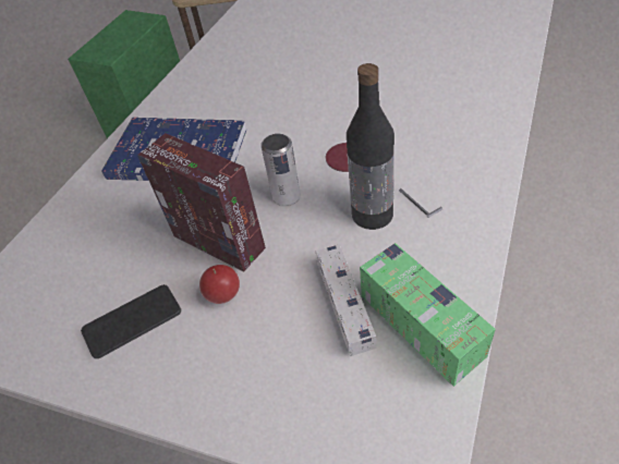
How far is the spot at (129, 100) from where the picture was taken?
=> 2139 mm
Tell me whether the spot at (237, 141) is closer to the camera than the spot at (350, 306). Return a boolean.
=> false
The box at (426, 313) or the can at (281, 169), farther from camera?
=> the can
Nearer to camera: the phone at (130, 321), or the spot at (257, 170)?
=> the phone at (130, 321)
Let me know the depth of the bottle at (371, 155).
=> 843 mm
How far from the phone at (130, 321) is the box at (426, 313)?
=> 461 mm
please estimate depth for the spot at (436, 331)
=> 735 mm
